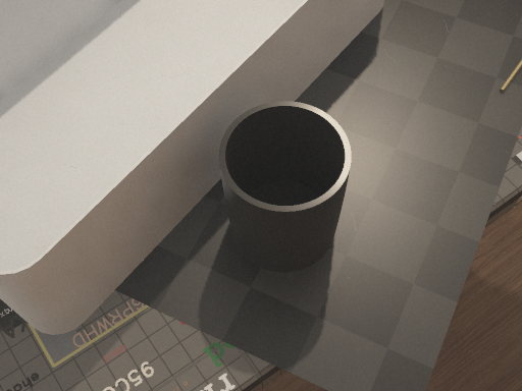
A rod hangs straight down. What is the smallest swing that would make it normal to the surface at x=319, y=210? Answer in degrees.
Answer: 90°
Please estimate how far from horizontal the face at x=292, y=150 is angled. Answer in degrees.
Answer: 88°
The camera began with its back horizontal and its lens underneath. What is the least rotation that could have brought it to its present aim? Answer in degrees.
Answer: 30°
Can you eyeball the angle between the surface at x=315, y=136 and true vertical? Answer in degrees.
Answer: 1°
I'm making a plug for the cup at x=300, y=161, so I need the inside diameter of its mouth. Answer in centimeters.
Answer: 6 cm
